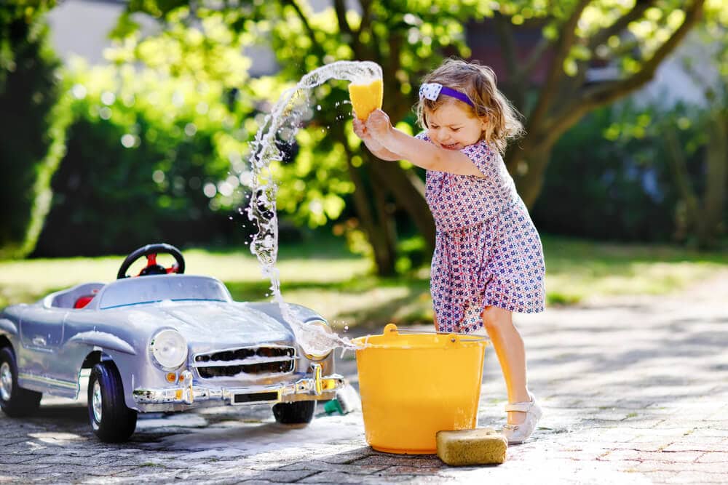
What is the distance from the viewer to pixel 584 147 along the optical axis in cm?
2997

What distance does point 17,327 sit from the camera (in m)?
8.72

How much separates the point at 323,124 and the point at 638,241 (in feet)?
44.6

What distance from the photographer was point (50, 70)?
22487 mm

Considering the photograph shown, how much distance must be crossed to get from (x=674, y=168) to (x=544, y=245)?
2599 mm

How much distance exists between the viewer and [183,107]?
2771 centimetres

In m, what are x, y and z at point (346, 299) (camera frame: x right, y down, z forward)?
(-0.18, 0.58, 16.75)

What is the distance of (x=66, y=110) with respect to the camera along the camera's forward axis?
75.9 feet

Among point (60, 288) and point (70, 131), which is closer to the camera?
point (60, 288)

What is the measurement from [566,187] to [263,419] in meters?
22.6

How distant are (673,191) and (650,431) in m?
23.1

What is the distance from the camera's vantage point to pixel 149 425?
8243 mm

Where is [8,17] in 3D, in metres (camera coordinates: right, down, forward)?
(-3.76, -2.39, 17.52)

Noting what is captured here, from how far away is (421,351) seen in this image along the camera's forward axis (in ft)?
20.3

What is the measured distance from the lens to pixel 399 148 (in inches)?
243

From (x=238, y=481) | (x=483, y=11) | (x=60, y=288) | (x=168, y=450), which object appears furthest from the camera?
(x=60, y=288)

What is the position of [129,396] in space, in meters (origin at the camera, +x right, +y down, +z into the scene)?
(-1.00, 0.66, 7.05)

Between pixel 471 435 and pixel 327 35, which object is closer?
pixel 471 435

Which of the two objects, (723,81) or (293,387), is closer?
(293,387)

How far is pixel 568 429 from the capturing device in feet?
23.4

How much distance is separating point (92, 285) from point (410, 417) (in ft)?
10.4

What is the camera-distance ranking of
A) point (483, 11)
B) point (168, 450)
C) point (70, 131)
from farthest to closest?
point (70, 131)
point (483, 11)
point (168, 450)

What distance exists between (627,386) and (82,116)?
56.9 feet
